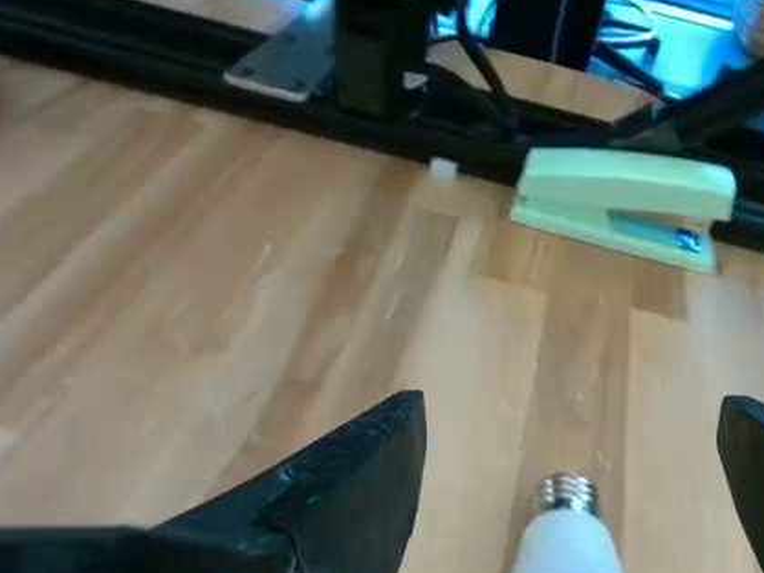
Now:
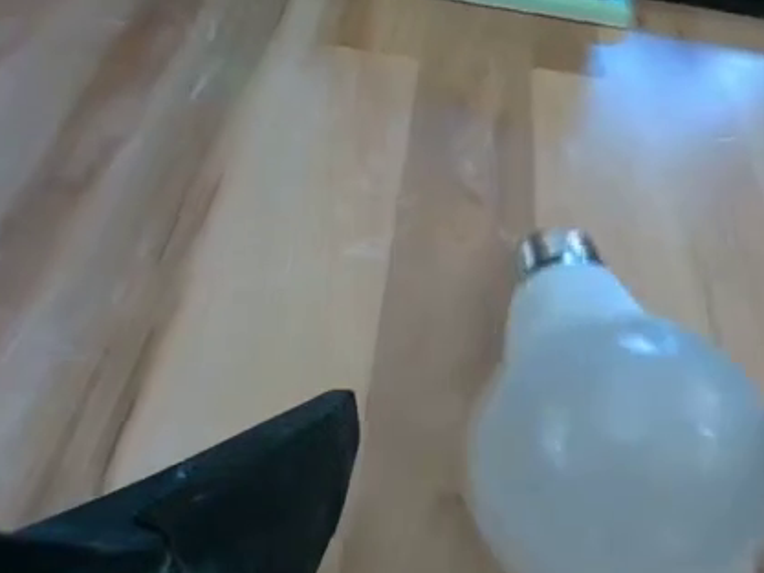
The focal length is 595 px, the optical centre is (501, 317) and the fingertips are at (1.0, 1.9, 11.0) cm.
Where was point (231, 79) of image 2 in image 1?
[413, 303]
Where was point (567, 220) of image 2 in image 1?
[648, 451]
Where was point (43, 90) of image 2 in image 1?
[287, 304]
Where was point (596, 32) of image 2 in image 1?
[685, 276]
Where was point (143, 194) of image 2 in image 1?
[353, 398]
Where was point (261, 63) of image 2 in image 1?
[433, 289]
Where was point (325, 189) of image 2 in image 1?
[476, 406]
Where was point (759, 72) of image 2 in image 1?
out of view
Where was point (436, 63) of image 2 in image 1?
[559, 298]
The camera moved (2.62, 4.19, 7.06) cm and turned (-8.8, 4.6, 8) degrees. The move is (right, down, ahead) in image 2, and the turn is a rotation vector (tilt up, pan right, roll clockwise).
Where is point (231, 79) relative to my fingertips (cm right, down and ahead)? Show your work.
Match in image 1: (413, 303)
Lens distortion: small
With the camera's turn undone = (413, 303) rotated by (8.8, -4.6, -8) degrees = (354, 226)
Parallax in y = 226 - 79 = 147 px
Pixels from centre = 226 - 317 = -91 px
Depth = (focal length × move down - pixels from centre × move ahead) / parallax = (595 × 4.19 - (-91) × 7.06) / 147 = (2493.05 - (-642.46)) / 147 = 3135.51 / 147 = 21.3 cm
Right of the camera ≈ -9.8 cm
Down from the camera ≈ -8.6 cm
From the fingertips = (right, down, depth) - fingertips = (-9.8, -8.6, 21.3) - (1.0, 1.9, 11.0) = (-10.8, -10.5, 10.3) cm
If I closed now, would that point be between the fingertips? no
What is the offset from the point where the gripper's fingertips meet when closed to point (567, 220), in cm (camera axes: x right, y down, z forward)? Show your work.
Match in image 1: (648, 451)
Lens distortion: small
With the camera's turn undone = (648, 451) rotated by (8.8, -4.6, -8) degrees = (606, 339)
Parallax in y = 339 - 220 = 119 px
Pixels from centre = 339 - 317 = 22 px
Depth = (focal length × move down - pixels from centre × move ahead) / parallax = (595 × 4.19 - 22 × 7.06) / 119 = (2493.05 - 155.32) / 119 = 2337.73 / 119 = 19.6 cm
Right of the camera = (x - centre x) × depth / focal length = (567 - 501) × 19.6 / 595 = 2.2 cm
Down from the camera = (y - centre y) × depth / focal length = (220 - 317) × 19.6 / 595 = -3.2 cm
From the fingertips = (right, down, depth) - fingertips = (2.2, -3.2, 19.6) - (1.0, 1.9, 11.0) = (1.2, -5.1, 8.6) cm
If I closed now, would that point be between the fingertips? no
